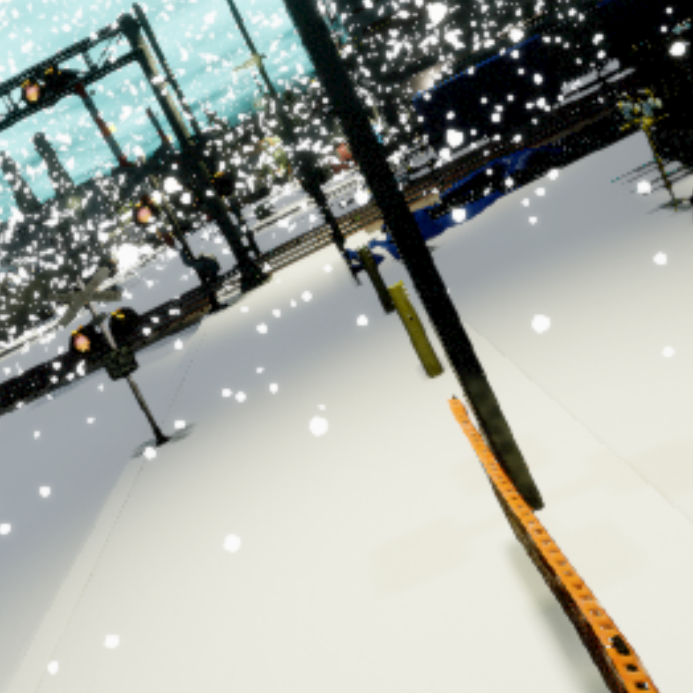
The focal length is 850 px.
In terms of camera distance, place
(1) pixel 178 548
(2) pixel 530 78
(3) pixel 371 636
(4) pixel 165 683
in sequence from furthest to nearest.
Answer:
1. (2) pixel 530 78
2. (1) pixel 178 548
3. (4) pixel 165 683
4. (3) pixel 371 636

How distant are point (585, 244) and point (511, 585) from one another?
8902 mm

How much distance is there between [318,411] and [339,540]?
12.5ft

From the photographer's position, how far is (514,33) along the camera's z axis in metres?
8.99

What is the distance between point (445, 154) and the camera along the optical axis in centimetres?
1465

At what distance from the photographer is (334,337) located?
14417mm

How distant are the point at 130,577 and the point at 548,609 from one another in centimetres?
464

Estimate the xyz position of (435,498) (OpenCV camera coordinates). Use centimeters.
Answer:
(68, 124, 711)

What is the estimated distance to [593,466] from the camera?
6.52 metres

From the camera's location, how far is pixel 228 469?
10.2 m

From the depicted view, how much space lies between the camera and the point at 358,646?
557 centimetres

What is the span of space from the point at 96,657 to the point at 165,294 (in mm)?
36181

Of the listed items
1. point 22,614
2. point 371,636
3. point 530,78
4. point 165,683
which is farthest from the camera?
point 530,78

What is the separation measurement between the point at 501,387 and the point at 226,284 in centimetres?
2142

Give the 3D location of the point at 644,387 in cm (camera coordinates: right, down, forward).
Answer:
(254, 35, 782)

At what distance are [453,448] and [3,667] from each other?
498cm

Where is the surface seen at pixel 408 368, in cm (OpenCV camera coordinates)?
(71, 28, 1084)

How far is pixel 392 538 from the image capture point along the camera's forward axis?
6768 mm

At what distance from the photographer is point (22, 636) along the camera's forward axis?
8.79 m

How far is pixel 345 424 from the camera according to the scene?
32.4 ft

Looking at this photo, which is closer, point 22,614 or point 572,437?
point 572,437

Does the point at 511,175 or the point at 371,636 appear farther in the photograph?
the point at 511,175

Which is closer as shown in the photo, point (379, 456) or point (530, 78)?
point (379, 456)
